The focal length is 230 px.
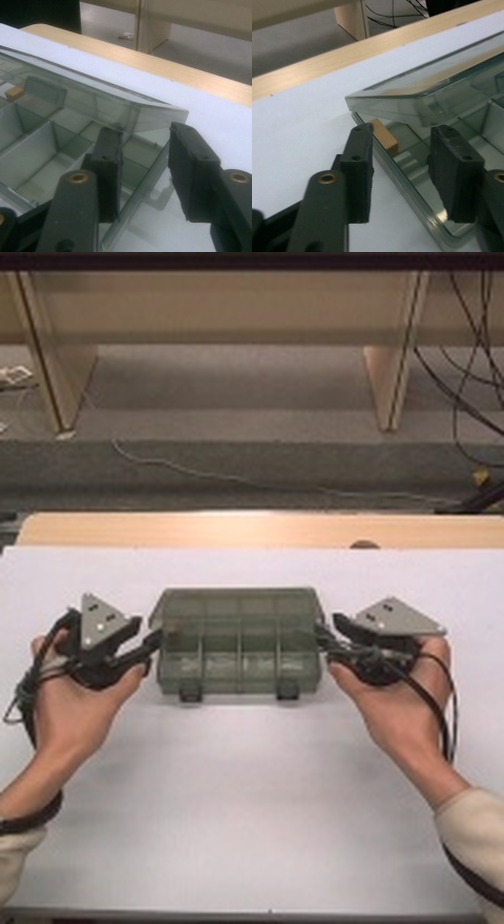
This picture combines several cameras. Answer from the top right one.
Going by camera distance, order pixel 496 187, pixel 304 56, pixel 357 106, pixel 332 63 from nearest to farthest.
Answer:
pixel 496 187
pixel 357 106
pixel 332 63
pixel 304 56

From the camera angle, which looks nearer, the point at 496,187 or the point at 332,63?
the point at 496,187

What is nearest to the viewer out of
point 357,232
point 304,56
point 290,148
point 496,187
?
point 496,187

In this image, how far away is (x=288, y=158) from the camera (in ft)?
0.72

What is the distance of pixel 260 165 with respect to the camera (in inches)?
8.53

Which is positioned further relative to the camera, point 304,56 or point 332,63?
point 304,56

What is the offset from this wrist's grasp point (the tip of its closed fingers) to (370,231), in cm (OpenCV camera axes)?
(-1.8, 7.0, 5.2)

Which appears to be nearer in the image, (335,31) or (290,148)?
(290,148)

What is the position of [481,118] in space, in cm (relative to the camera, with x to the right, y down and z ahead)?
(9.2, -0.7, 19.9)

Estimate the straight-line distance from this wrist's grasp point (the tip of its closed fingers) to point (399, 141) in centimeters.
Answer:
10.1

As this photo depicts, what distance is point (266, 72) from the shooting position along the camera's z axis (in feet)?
5.41

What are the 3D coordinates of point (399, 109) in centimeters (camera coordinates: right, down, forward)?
(1.2, -0.9, 12.8)

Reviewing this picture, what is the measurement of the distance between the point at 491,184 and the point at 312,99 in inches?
9.70

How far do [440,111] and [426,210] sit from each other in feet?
0.21

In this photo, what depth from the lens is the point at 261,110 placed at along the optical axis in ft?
0.90

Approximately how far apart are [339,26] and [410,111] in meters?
2.20

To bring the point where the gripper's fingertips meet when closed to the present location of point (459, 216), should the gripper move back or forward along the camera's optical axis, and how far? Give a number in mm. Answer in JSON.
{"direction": "back", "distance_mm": 34}

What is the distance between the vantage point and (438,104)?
0.335 ft

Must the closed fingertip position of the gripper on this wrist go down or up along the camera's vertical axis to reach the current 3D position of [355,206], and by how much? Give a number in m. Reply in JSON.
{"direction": "down", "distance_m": 0.020}

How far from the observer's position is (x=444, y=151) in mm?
87

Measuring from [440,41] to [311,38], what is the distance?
1.87 metres

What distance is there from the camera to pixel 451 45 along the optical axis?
33.2 cm

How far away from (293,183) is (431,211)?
125 millimetres

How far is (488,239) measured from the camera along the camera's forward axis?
64 millimetres

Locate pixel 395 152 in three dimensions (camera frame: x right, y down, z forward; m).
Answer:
(0.015, 0.023, 0.194)

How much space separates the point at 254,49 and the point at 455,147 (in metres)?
2.22

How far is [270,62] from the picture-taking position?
68.62 inches
